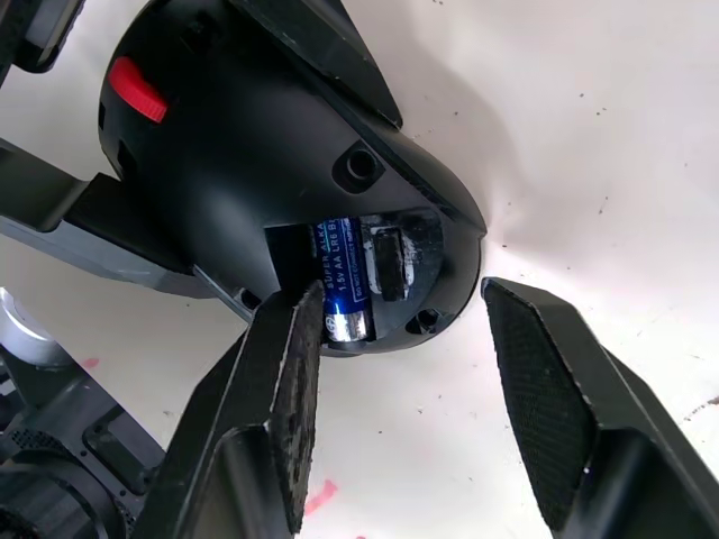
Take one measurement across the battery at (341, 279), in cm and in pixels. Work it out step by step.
Real span ≈ 1.0 cm
Opposite edges: (325, 282), (366, 277)
Span in the image = √((366 - 325)² + (282 - 277)²) = 41 px
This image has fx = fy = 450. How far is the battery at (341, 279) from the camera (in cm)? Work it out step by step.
Depth = focal length × real span / span in the image = 450 × 1.0 / 41 = 11.0 cm
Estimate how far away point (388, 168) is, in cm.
9.0
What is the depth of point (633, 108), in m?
0.098
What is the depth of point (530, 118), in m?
0.104
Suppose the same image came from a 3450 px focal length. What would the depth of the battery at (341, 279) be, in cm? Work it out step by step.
Depth = focal length × real span / span in the image = 3450 × 1.0 / 41 = 84.1 cm
